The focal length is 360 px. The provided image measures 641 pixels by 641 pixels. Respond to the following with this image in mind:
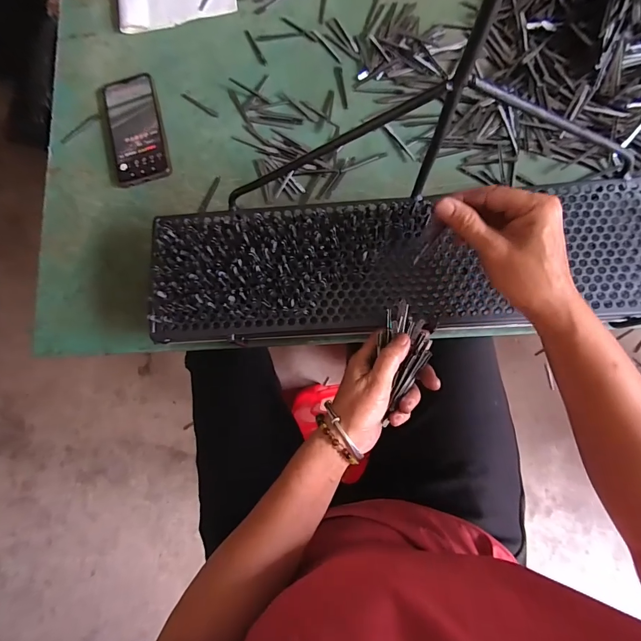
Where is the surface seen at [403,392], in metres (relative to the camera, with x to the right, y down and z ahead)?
(0.079, 0.068, 0.343)

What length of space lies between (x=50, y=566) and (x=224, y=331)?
1.22 m

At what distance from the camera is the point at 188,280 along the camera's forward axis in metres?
0.39

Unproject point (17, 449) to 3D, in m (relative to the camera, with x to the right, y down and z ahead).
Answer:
(-0.898, 0.382, 1.075)

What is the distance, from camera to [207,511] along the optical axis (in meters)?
0.48

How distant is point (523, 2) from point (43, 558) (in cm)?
167.8

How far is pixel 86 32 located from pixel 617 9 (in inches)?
28.28

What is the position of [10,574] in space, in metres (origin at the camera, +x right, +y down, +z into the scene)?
(-0.968, 0.793, 1.134)

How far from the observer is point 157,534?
104.5 cm

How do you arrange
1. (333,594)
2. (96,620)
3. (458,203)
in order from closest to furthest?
(333,594)
(458,203)
(96,620)

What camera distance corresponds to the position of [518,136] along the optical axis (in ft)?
1.51

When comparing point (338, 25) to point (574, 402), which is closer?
point (574, 402)

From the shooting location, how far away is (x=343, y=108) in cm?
49.5

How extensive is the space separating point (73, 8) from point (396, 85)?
20.22 inches

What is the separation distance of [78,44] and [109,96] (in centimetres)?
11.6

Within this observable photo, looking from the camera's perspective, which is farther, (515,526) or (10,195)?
(10,195)

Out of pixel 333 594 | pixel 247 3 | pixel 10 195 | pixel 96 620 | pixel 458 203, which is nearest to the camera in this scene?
pixel 333 594

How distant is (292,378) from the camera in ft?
3.42

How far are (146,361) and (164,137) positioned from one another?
0.76 m

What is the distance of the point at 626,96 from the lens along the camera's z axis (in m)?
0.44

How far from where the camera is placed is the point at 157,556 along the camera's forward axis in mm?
1032

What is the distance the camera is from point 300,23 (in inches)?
20.63

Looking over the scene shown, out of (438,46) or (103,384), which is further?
(103,384)
